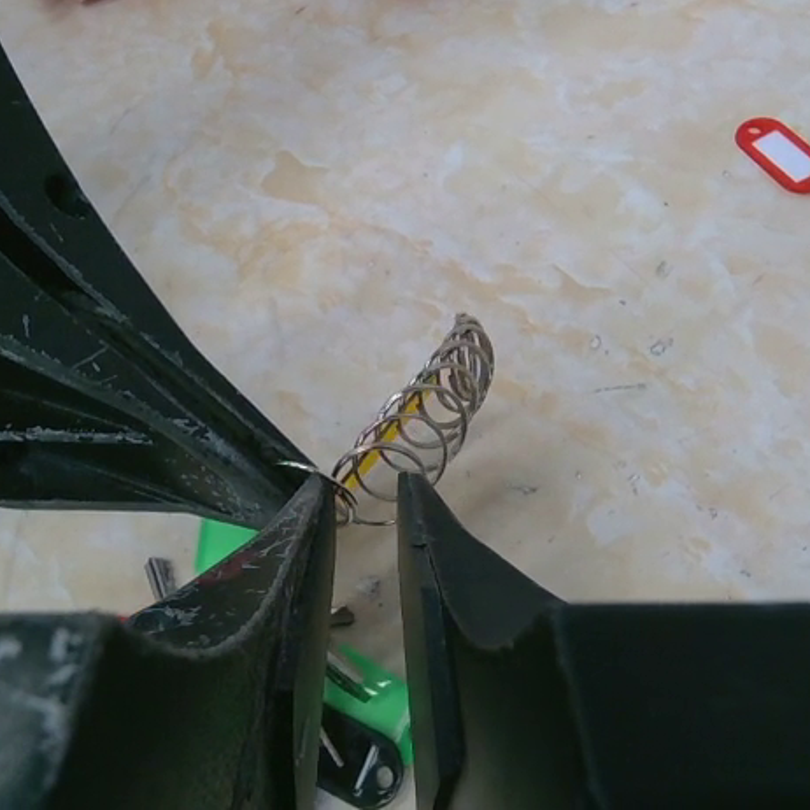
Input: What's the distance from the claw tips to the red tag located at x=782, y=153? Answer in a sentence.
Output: Measured from the fingertips, the red tag located at x=782, y=153 is 27.0 centimetres away.
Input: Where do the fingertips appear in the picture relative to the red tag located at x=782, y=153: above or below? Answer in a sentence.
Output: The fingertips appear below the red tag located at x=782, y=153 in the picture.
